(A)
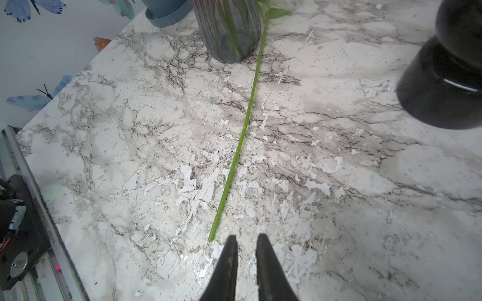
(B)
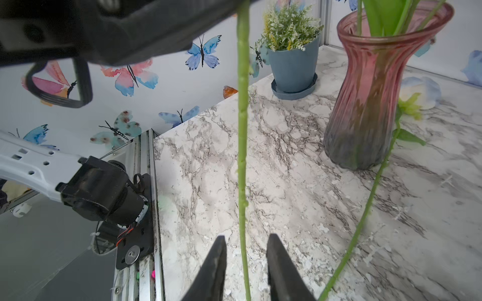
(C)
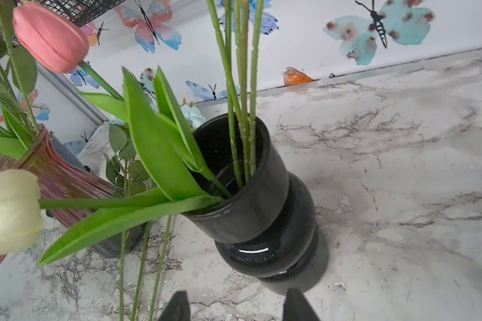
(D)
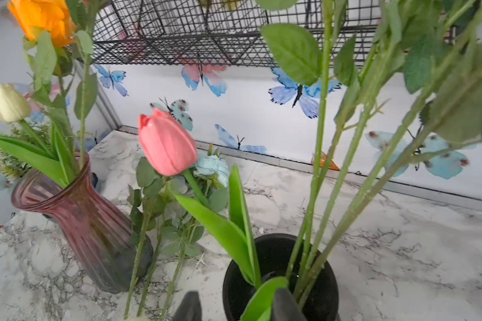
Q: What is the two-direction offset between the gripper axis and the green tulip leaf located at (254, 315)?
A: 0.6 in right, 2.5 in down
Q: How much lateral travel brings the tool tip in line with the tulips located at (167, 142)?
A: 1.7 in left
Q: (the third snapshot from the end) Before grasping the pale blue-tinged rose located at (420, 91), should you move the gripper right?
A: Yes
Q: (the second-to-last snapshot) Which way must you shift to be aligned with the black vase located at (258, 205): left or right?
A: Right
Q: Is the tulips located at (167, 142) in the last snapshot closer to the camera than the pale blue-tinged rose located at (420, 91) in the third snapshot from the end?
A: Yes
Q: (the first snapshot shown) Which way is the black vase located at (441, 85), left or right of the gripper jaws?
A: Right
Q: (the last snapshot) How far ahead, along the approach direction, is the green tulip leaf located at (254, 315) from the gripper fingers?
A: ~1.6 in
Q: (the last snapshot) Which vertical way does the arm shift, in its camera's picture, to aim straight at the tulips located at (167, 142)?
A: Up
